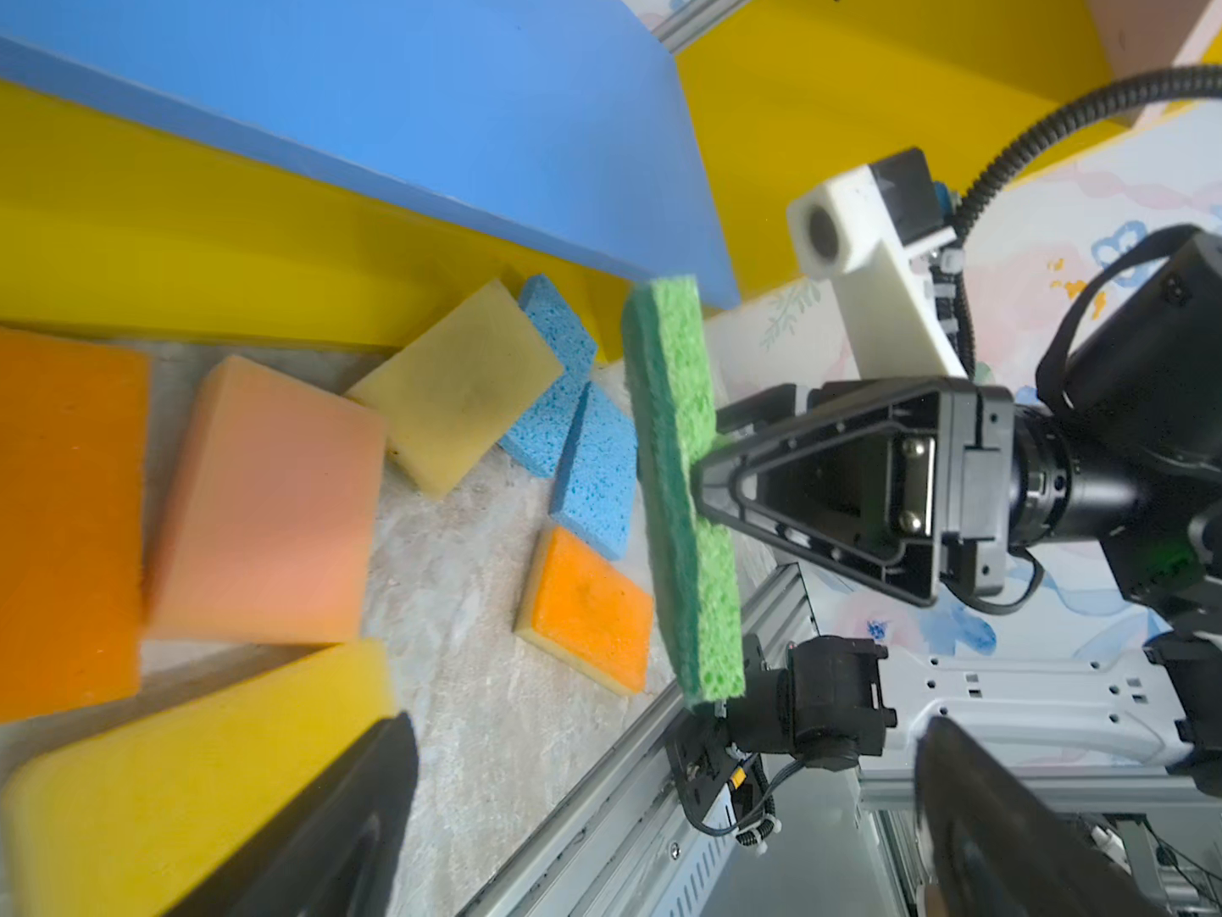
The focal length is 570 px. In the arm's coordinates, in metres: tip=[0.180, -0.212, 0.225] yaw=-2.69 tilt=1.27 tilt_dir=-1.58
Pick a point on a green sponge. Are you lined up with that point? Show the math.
Green sponge: pixel (669, 368)
Where the gripper would land, going straight down: (164, 784)
Error right in the picture ≈ 0.019 m
Error up in the picture ≈ 0.091 m
Picture right, in the arm's axes = (cos(yaw), sin(yaw)) = (cos(-2.69), sin(-2.69)) = (-0.900, -0.436)
Picture up, in the arm's axes = (-sin(yaw), cos(yaw)) = (0.436, -0.900)
Move = error right × picture right + error up × picture up = 0.019 × (-0.900, -0.436) + 0.091 × (0.436, -0.900) = (0.023, -0.090) m
Goal = tip + move = (0.180, -0.212) + (0.023, -0.090) = (0.203, -0.302) m
Distance to move = √(0.023² + (-0.090)²) = 0.093 m
Lined up (within 0.02 m)? 0.093 ≥ 0.02, so no
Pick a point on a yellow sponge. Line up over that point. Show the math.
Yellow sponge: pixel (459, 385)
Where the gripper would land, going straight down: (164, 784)
Error right in the picture ≈ 0.068 m
Error up in the picture ≈ 0.185 m
Picture right, in the arm's axes = (cos(yaw), sin(yaw)) = (cos(-2.69), sin(-2.69)) = (-0.900, -0.436)
Picture up, in the arm's axes = (-sin(yaw), cos(yaw)) = (0.436, -0.900)
Move = error right × picture right + error up × picture up = 0.068 × (-0.900, -0.436) + 0.185 × (0.436, -0.900) = (0.019, -0.196) m
Goal = tip + move = (0.180, -0.212) + (0.019, -0.196) = (0.199, -0.408) m
Distance to move = √(0.019² + (-0.196)²) = 0.197 m
Lined up to begin with (within 0.02 m)? 0.197 ≥ 0.02, so no
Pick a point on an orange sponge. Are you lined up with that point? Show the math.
Orange sponge: pixel (2, 417)
Where the gripper would land, going straight down: (164, 784)
Error right in the picture ≈ -0.079 m
Error up in the picture ≈ 0.092 m
Picture right, in the arm's axes = (cos(yaw), sin(yaw)) = (cos(-2.69), sin(-2.69)) = (-0.900, -0.436)
Picture up, in the arm's axes = (-sin(yaw), cos(yaw)) = (0.436, -0.900)
Move = error right × picture right + error up × picture up = -0.079 × (-0.900, -0.436) + 0.092 × (0.436, -0.900) = (0.111, -0.048) m
Goal = tip + move = (0.180, -0.212) + (0.111, -0.048) = (0.291, -0.260) m
Distance to move = √(0.111² + (-0.048)²) = 0.121 m
Lined up (within 0.02 m)? 0.121 ≥ 0.02, so no
